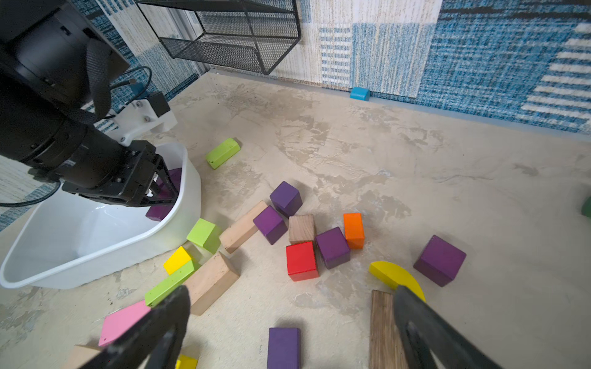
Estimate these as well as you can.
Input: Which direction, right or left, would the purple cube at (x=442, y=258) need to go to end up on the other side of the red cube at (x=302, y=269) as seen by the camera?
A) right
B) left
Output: B) left
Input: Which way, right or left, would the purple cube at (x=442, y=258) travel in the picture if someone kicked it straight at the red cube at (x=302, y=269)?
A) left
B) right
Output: A) left
